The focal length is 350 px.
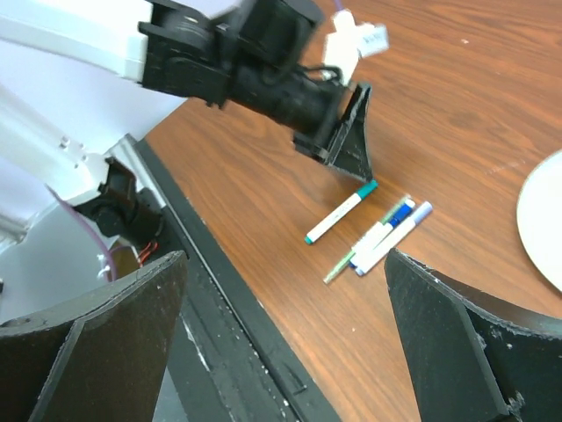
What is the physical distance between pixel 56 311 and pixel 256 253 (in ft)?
1.337

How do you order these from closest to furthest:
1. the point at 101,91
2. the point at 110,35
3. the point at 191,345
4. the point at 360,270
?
the point at 110,35 < the point at 360,270 < the point at 191,345 < the point at 101,91

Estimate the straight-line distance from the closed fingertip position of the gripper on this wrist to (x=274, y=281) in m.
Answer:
0.317

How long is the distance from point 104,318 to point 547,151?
1.596 ft

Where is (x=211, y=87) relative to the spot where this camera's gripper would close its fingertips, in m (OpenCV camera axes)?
(-0.070, -0.138, 0.171)

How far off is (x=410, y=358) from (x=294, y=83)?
29.6 centimetres

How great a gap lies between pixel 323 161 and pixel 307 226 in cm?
11.4

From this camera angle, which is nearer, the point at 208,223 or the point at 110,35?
the point at 110,35

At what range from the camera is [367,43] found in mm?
364

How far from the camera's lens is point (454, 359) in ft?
0.287

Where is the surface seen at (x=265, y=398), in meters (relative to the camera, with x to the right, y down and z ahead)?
(-0.025, 0.206, 0.388)

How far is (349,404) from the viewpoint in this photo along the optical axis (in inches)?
14.04

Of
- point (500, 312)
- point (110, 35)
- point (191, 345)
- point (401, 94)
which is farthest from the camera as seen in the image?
point (401, 94)

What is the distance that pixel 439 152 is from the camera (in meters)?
0.456

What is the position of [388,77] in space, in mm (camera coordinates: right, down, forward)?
(162, -223, 554)

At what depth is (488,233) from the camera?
1.263ft

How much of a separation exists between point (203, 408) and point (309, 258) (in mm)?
220

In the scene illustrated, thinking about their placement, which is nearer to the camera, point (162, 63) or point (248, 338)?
point (162, 63)

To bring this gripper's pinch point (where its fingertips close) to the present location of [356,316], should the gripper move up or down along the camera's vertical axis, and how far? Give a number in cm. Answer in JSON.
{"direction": "down", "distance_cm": 9.8}

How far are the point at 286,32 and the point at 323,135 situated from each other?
115mm

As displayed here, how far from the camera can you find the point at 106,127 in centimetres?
72.5

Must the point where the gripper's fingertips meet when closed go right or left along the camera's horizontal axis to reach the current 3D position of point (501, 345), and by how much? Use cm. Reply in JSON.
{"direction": "right", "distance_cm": 4.4}

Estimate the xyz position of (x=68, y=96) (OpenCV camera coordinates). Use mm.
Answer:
(-418, -228, 649)

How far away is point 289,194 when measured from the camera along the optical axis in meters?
0.517

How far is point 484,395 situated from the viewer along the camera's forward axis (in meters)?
0.074

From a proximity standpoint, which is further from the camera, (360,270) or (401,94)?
(401,94)

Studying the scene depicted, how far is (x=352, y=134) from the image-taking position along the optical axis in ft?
1.288
